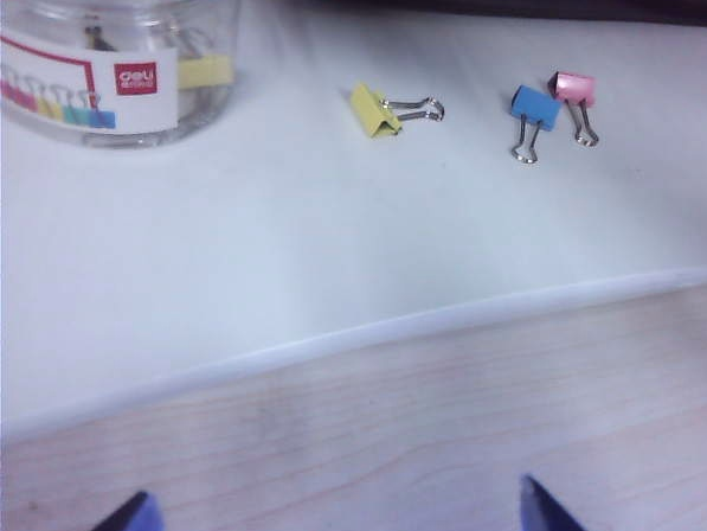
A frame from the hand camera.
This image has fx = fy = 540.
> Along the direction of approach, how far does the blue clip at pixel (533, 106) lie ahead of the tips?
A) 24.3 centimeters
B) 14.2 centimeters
A) 24.3 centimeters
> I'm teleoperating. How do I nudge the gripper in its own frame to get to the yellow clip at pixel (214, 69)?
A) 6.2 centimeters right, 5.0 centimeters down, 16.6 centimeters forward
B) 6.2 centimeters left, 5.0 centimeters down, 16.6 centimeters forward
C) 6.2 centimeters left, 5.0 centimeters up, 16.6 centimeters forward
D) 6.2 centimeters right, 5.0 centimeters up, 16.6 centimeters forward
C) 6.2 centimeters left, 5.0 centimeters up, 16.6 centimeters forward
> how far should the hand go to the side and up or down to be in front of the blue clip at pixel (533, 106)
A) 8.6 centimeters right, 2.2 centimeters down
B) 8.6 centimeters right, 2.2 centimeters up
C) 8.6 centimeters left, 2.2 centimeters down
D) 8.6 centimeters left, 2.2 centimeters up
B) 8.6 centimeters right, 2.2 centimeters up
